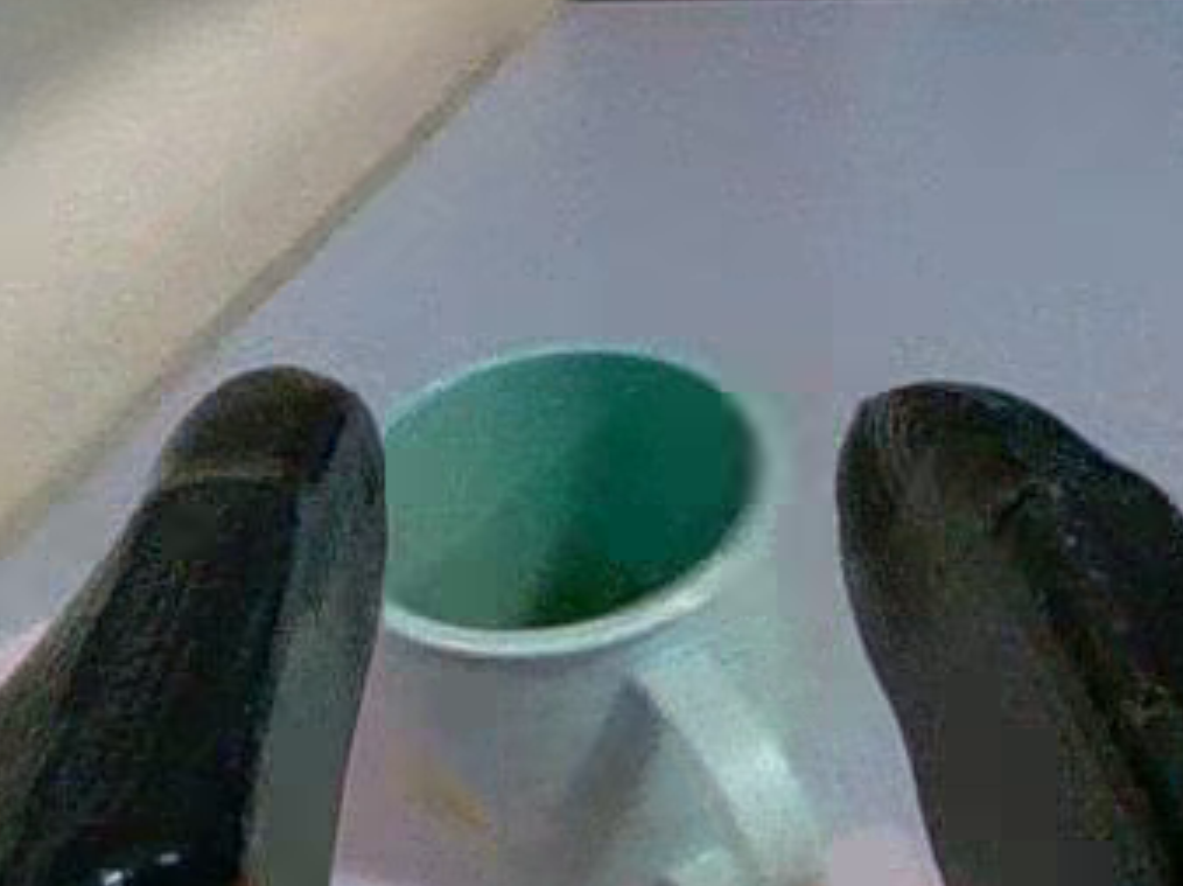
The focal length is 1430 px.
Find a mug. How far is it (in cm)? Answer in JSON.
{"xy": [603, 684], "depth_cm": 21.9}
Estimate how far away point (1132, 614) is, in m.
0.067
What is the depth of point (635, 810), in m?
0.239
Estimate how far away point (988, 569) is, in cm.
7.5
